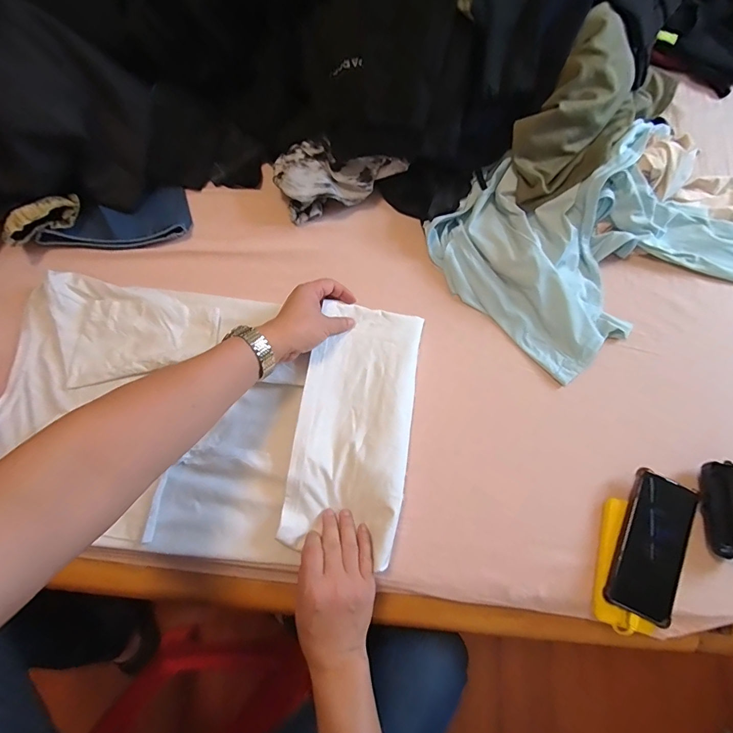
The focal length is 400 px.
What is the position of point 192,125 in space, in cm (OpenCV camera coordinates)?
(-26.1, -36.3, 60.2)

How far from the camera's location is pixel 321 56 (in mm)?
543

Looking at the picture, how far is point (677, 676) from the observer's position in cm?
92.3

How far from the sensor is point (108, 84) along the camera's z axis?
55.5 cm

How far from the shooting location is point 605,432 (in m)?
0.533

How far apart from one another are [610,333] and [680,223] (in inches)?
8.22

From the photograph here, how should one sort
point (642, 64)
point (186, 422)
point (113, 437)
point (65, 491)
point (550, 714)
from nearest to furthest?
point (65, 491)
point (113, 437)
point (186, 422)
point (642, 64)
point (550, 714)

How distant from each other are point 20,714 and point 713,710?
1293mm

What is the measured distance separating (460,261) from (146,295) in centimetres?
46.1

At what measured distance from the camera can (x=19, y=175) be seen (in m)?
0.559

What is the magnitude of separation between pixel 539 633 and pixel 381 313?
0.467 meters

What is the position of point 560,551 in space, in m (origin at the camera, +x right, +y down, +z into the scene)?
(0.241, 0.230, 0.496)

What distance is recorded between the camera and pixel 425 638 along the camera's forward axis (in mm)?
526

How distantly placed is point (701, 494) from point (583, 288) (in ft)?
0.981

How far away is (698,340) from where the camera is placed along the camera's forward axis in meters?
0.566

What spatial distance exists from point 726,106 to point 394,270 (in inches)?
24.64

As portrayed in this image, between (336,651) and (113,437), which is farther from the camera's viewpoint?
(336,651)

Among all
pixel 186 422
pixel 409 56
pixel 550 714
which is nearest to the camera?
pixel 186 422

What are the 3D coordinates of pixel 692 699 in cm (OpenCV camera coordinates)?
(73.1, 74.7, 89.9)

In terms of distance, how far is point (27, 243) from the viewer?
0.606 meters

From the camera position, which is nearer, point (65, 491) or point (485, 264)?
point (65, 491)

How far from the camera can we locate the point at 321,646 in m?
0.414

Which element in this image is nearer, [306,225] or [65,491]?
[65,491]
